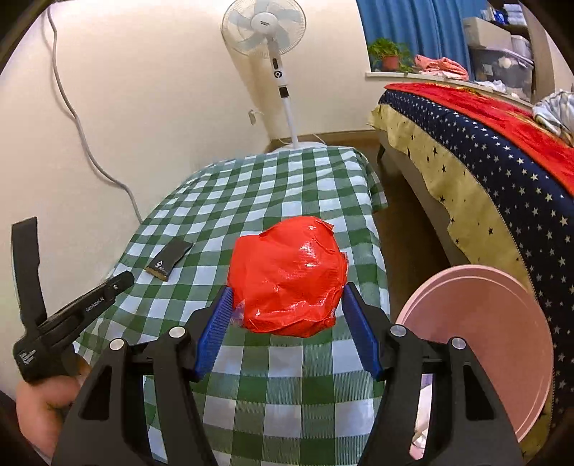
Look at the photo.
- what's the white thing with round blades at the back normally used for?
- blowing air to cool people
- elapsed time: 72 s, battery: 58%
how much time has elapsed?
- 72 seconds
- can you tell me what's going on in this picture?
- a black gripper is reaching toward a shiny red packet over a green and white checked cloth, with a fan behind it, a pink tub on the right and a hand at the left edge.
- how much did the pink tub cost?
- the photo can't tell me what the tub cost.
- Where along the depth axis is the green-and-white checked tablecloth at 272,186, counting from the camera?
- ~17 inches.
